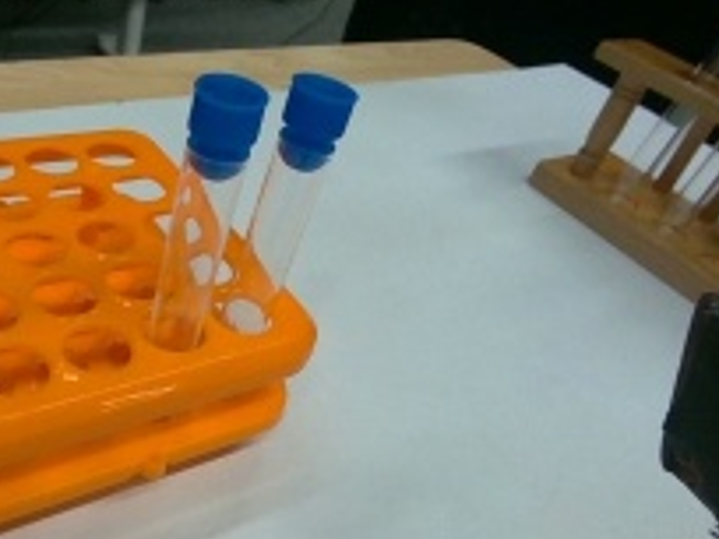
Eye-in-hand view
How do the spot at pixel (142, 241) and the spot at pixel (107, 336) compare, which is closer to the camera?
the spot at pixel (107, 336)
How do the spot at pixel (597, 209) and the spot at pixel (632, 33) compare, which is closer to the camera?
the spot at pixel (597, 209)
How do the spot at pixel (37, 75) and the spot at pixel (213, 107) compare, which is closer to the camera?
the spot at pixel (213, 107)
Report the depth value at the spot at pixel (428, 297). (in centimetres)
about 33.9 cm
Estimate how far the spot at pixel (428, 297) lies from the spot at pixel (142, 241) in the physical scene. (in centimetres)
about 14.7 cm
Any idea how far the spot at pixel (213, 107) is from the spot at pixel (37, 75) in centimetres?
about 33.4 cm
